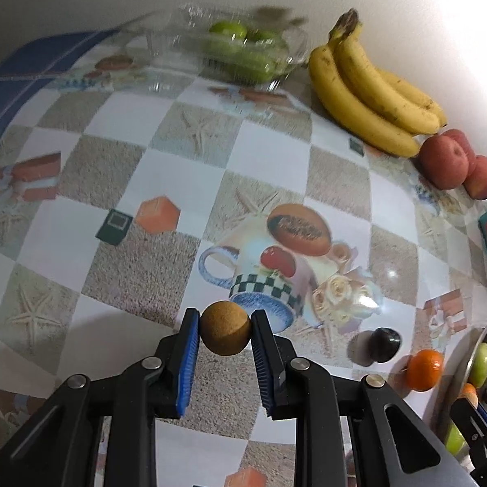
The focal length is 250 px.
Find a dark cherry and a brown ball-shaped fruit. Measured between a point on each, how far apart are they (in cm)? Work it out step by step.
Dark cherry: pixel (384, 343), depth ≈ 14.3 cm
Brown ball-shaped fruit: pixel (225, 328), depth ≈ 10.3 cm
Offset across the image ≈ 12.0 cm
Depth offset = 14.3 − 10.3 = 4.0 cm
Total distance = √(offset across the image² + depth offset²) = √(12.0² + 4.0²) = 12.6 cm
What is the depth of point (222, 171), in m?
0.189
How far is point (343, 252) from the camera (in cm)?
18.1
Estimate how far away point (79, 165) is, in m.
0.175
